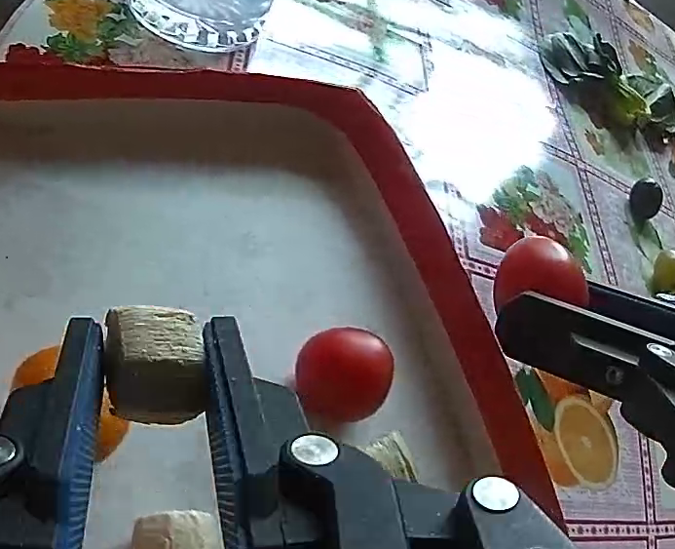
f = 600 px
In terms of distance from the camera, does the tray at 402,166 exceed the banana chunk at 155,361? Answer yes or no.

yes

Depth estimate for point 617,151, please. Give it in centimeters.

Maybe 44.5 cm.

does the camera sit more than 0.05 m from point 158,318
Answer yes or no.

yes

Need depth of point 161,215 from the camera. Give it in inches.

I'd estimate 8.6 in.

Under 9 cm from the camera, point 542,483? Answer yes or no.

no

